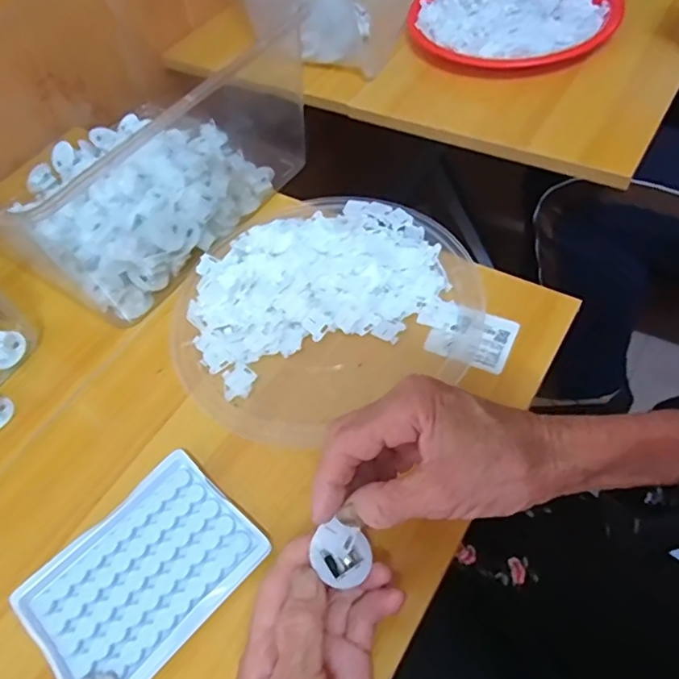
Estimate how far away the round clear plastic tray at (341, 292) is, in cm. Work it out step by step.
Edges: (171, 326), (482, 326)
Physical size: about 24.9 cm
Size in the image = 482 - 171 = 311 px
Focal length: about 560 px
Distance = focal length * physical size / size in the image = 560 * 24.9 / 311 = 44.8 cm
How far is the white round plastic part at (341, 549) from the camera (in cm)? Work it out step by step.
Edges: (336, 516), (336, 589)
Physical size: about 3.8 cm
Size in the image = 589 - 516 = 73 px
Distance = focal length * physical size / size in the image = 560 * 3.8 / 73 = 29.2 cm
